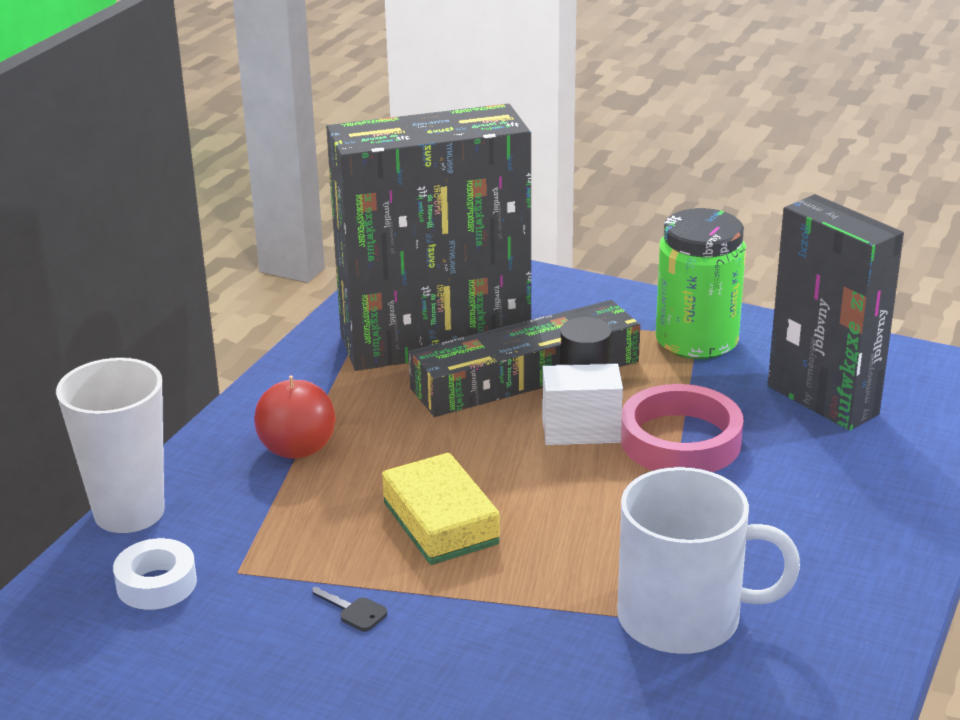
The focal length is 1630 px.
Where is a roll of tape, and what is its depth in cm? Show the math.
Location: (683, 405)
Opposite edges: (621, 426), (742, 428)
Size in the image = sqrt((742 - 621)**2 + (428 - 426)**2) = 121 px
Physical size ~ 9.5 cm
Distance = focal length * physical size / size in the image = 1630 * 9.5 / 121 = 128.0 cm
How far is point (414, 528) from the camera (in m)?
1.190
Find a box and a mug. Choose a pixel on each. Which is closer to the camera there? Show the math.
Box: pixel (429, 228), depth ~ 135.8 cm
Mug: pixel (689, 575), depth ~ 106.0 cm
Comparison: 106.0 < 135.8
Answer: mug
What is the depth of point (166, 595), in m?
1.140
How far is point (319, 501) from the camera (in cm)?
124.8
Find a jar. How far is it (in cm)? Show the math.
Location: (700, 283)
Opposite edges: (697, 358), (704, 208)
Size in the image = sqrt((704 - 697)**2 + (358 - 208)**2) = 150 px
Physical size ~ 13.0 cm
Distance = focal length * physical size / size in the image = 1630 * 13.0 / 150 = 141.3 cm
